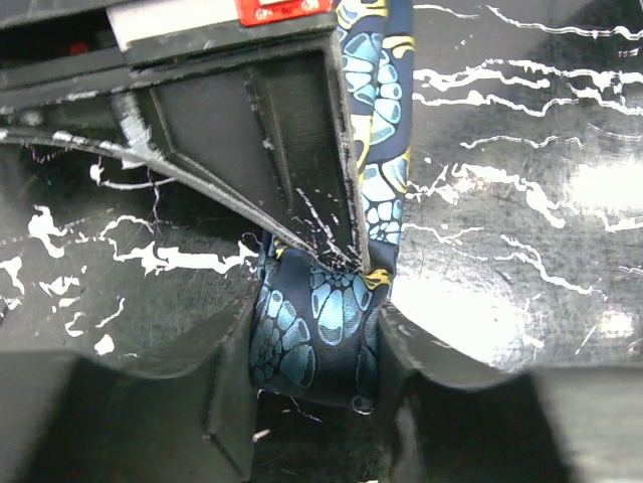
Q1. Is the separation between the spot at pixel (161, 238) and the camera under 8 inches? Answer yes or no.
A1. Yes.

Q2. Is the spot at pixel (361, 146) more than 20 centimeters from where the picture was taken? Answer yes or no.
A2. No.

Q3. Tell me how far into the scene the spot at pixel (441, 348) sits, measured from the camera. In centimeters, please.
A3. 8.6

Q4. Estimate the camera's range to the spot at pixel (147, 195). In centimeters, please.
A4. 16.2

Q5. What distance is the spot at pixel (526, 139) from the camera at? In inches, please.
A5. 7.2

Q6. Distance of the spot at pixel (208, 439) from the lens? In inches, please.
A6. 2.0

